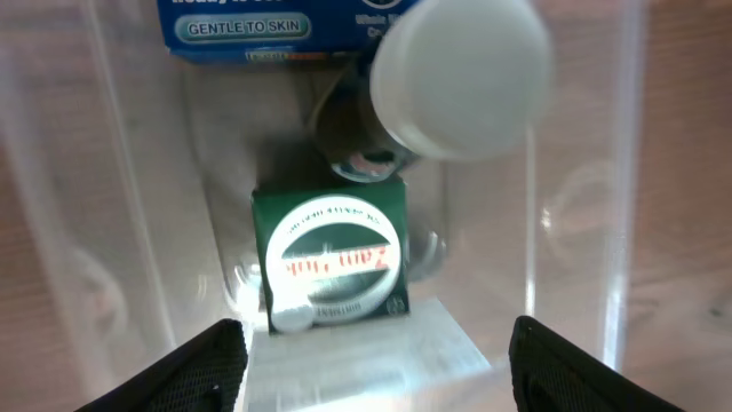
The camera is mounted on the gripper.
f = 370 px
Query: To line the tool tip up with the container at pixel x=145, y=135, do you move up or down in the image?
Result: up
Query: Can you tell me the distance from the gripper's fingers to the dark green Zam-Buk box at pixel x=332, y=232 (inches)?
Result: 2
Query: Would the hand remain short of the container at pixel x=145, y=135 following a 7 inches forward move along its axis? Reply YES or NO.
Result: NO.
Query: Where is the container at pixel x=145, y=135 left-right relative to the gripper fingers, and how far (inches)?
Result: left: 4
